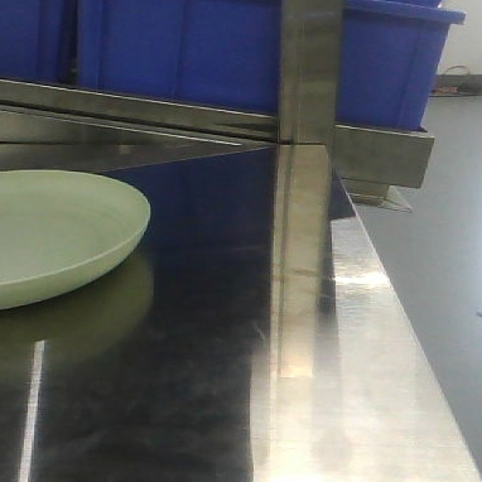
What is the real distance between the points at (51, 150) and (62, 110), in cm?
5.8
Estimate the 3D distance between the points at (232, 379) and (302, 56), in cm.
48.7
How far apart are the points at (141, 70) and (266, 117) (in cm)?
17.2
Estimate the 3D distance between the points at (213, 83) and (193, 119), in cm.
5.7
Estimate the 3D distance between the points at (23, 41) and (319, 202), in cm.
46.0
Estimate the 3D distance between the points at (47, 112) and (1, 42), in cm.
15.5
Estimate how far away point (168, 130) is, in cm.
79.1
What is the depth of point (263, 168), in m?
0.83
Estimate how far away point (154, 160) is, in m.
0.81
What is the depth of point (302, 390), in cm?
30.8
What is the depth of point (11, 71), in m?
0.87
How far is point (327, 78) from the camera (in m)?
0.71
